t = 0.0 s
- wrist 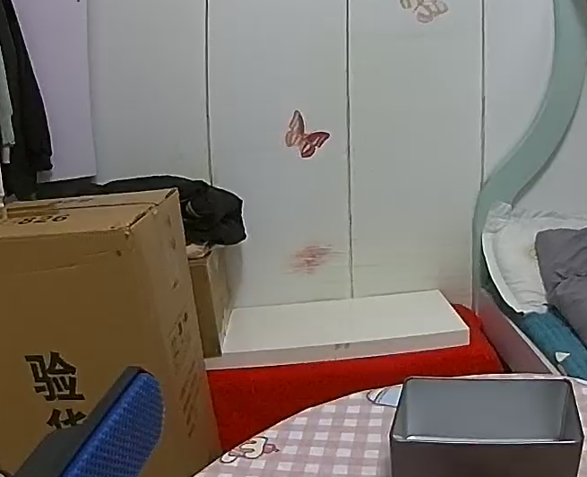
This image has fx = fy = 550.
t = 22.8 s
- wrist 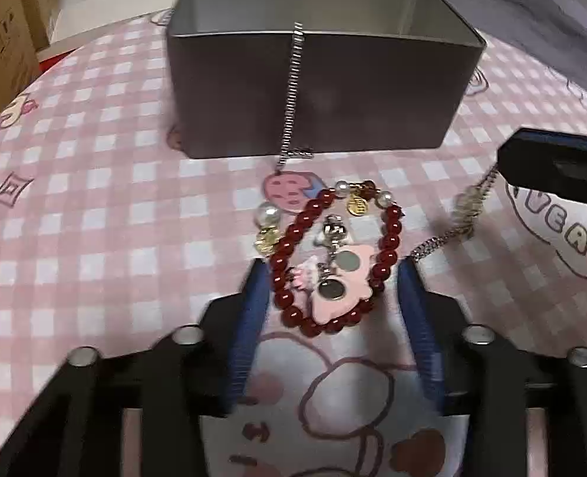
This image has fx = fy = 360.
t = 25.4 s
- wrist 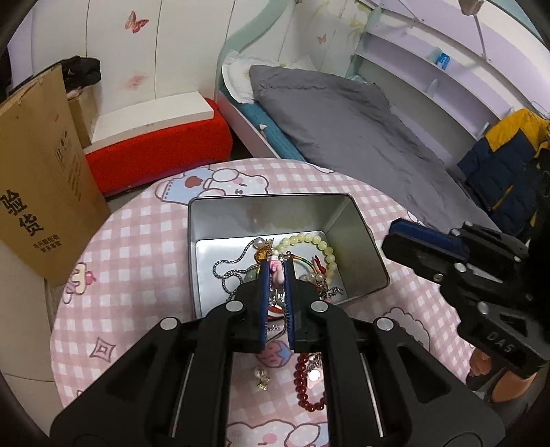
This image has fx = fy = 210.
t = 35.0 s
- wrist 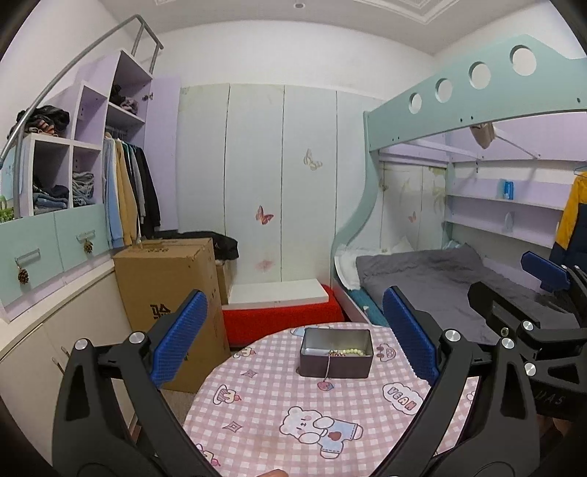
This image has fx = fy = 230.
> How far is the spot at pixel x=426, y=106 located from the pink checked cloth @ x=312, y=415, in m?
The Euclidean distance from the spot at pixel x=426, y=106 to the pink checked cloth @ x=312, y=415 measures 1.2 m.
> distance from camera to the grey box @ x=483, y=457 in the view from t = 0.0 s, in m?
The grey box @ x=483, y=457 in the view from t = 0.0 s is at a depth of 0.4 m.
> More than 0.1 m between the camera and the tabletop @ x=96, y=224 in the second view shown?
Yes
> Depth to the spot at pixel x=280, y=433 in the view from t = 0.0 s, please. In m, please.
Looking through the camera, the spot at pixel x=280, y=433 in the view from t = 0.0 s is about 0.5 m away.
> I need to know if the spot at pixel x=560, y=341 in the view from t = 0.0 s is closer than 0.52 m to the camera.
No
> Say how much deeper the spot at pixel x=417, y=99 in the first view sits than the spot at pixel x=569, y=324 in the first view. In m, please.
The depth of the spot at pixel x=417, y=99 in the first view exceeds that of the spot at pixel x=569, y=324 in the first view by 0.3 m.
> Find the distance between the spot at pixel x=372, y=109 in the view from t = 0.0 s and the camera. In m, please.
The spot at pixel x=372, y=109 in the view from t = 0.0 s sits 1.5 m from the camera.
